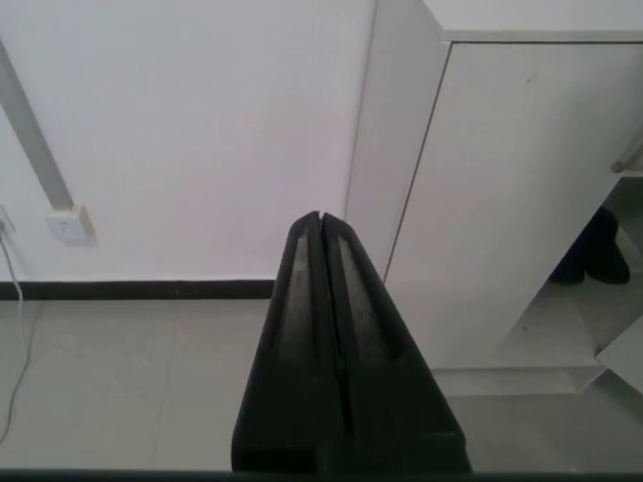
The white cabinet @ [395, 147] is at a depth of 57.9 centimetres.
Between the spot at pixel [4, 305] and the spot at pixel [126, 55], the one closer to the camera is the spot at pixel [126, 55].
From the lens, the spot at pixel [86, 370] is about 102.0 centimetres away.
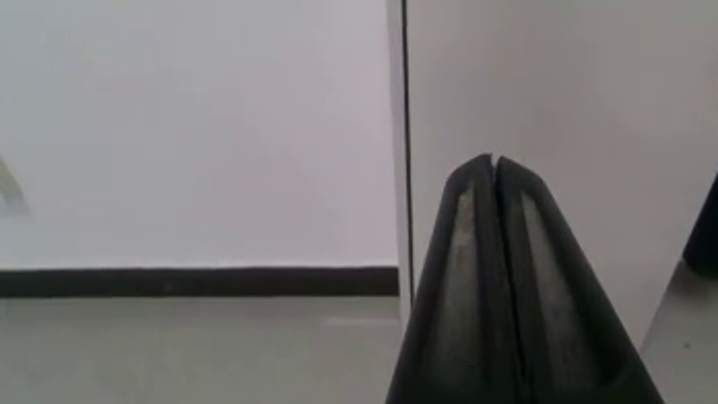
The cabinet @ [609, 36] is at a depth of 44.3 centimetres.
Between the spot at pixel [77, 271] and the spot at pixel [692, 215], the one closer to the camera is the spot at pixel [692, 215].
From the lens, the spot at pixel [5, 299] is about 126.4 centimetres away.
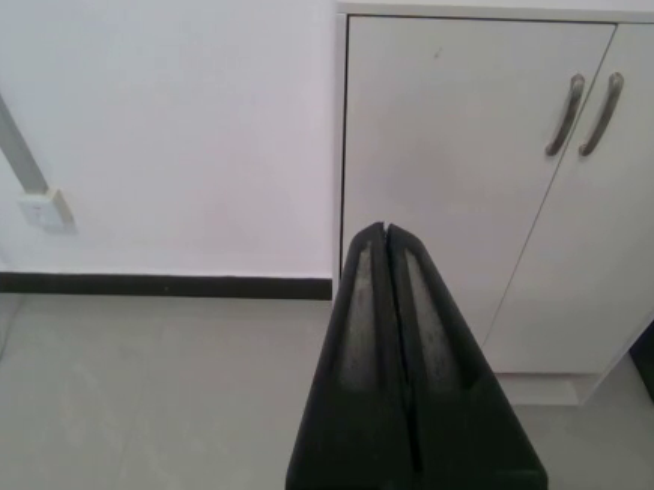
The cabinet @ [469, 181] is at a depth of 61.4 centimetres.
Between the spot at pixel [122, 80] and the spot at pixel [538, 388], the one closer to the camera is the spot at pixel [122, 80].
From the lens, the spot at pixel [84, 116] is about 92.4 centimetres away.
